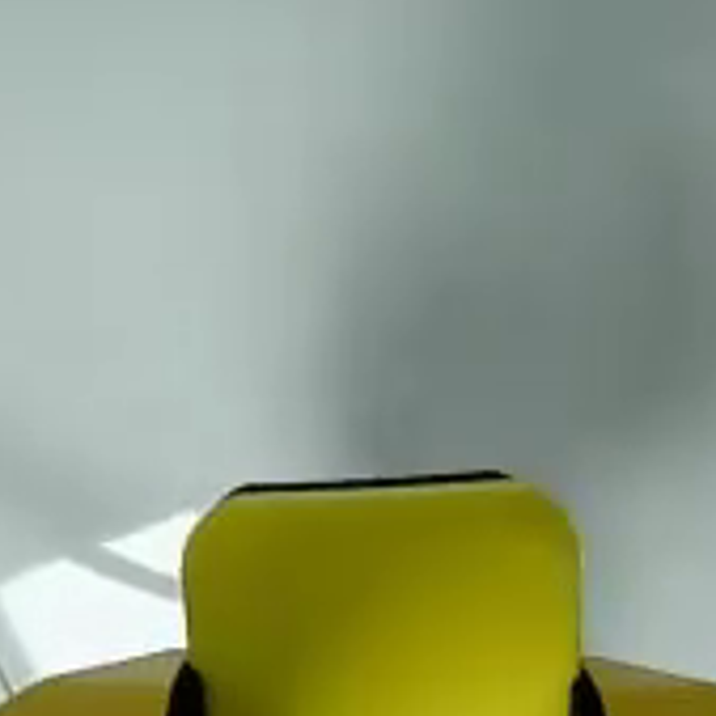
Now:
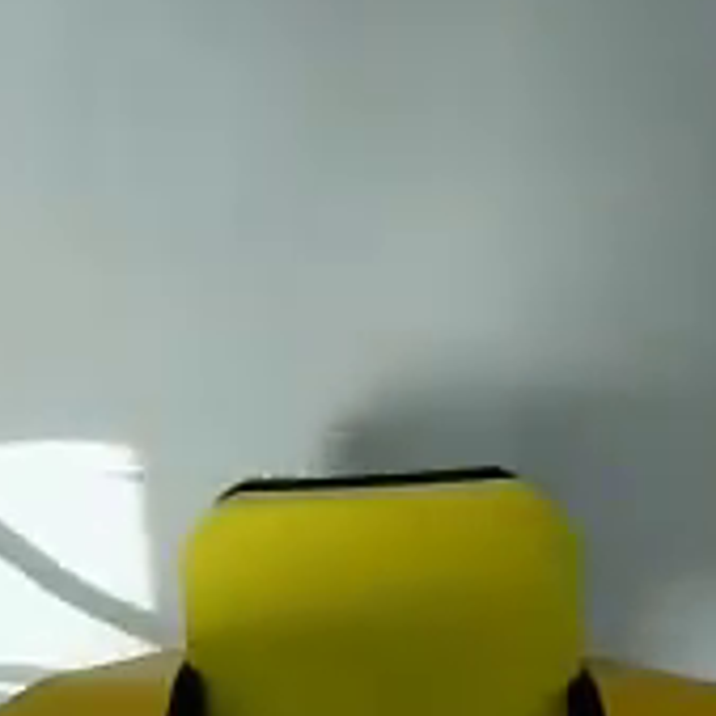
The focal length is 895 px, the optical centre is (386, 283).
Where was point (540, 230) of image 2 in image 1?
out of view
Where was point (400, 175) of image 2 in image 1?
out of view
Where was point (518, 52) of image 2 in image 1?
out of view
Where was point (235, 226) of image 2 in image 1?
out of view
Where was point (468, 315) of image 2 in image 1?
out of view
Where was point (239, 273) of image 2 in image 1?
out of view
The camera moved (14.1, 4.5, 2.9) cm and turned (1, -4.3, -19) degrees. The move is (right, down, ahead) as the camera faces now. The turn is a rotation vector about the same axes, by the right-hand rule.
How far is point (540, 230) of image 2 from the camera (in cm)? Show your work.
Match in image 1: out of view, so can't triangulate
Depth ~ 16.3 cm
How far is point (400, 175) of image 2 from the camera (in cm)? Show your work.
Match in image 1: out of view, so can't triangulate
Depth ~ 16.4 cm
